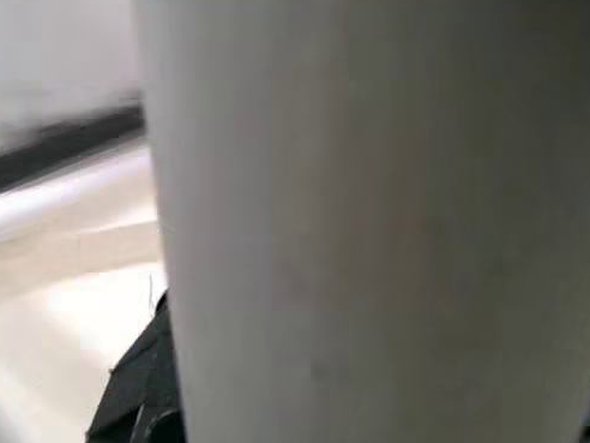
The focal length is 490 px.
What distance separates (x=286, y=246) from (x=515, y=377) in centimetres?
3.0

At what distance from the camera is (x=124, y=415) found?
0.062m

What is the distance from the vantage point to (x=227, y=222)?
5.0cm

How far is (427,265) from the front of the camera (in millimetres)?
47

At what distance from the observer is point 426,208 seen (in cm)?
4.5

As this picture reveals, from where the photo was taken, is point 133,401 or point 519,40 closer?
point 519,40

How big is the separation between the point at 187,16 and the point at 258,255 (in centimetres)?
2.4

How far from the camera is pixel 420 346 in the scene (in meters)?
0.051

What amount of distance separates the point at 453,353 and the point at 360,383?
1.1cm

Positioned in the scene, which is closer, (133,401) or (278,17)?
(278,17)

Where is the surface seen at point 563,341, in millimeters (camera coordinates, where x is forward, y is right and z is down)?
(54, 29, 13)

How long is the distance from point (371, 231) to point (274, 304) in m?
0.014

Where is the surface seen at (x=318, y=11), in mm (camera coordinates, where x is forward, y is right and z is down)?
(39, 2, -17)

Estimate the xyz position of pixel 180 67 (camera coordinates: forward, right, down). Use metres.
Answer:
(0.045, -0.011, -0.015)

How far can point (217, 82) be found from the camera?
0.044m

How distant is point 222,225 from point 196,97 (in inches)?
0.53

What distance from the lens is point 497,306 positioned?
4.9 cm

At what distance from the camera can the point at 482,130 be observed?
4.2 cm

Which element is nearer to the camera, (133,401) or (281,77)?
(281,77)

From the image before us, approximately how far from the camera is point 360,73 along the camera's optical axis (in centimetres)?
4.1
